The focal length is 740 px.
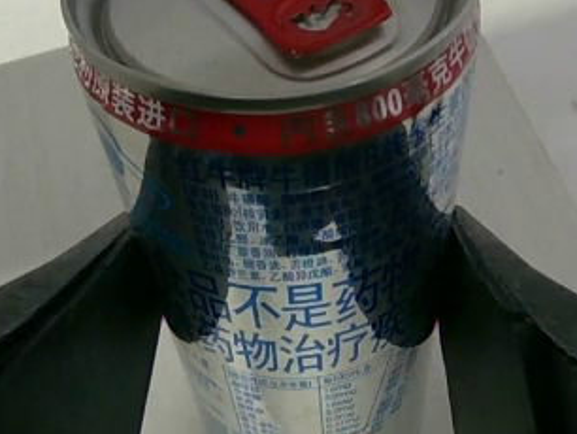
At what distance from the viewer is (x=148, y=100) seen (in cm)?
8.1

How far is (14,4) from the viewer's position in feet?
1.134

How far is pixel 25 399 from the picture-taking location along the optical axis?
84mm

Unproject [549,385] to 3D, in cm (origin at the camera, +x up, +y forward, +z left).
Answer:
(-1.6, 7.1, -2.5)

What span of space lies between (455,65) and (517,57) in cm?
24.5

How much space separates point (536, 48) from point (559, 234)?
5.42 inches

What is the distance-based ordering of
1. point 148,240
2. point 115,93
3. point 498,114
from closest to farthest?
1. point 115,93
2. point 148,240
3. point 498,114

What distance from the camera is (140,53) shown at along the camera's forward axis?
0.085m

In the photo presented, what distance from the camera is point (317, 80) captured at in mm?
82

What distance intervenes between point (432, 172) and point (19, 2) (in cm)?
30.2

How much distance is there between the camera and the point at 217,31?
8.7 cm

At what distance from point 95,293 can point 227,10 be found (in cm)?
4.4

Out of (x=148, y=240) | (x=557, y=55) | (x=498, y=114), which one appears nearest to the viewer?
(x=148, y=240)

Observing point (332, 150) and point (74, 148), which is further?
point (74, 148)

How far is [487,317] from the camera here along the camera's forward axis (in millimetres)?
97

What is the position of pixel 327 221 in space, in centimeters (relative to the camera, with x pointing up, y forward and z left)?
(0.0, 9.4, -0.5)

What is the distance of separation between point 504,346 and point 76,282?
56 mm

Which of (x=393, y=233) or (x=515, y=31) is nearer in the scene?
(x=393, y=233)

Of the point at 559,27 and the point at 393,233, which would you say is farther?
the point at 559,27

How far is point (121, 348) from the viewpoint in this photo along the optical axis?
118 mm

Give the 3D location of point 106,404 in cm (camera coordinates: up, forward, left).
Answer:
(-2.7, 11.2, 2.6)

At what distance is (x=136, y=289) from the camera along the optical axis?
12.5cm

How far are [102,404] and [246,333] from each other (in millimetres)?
23
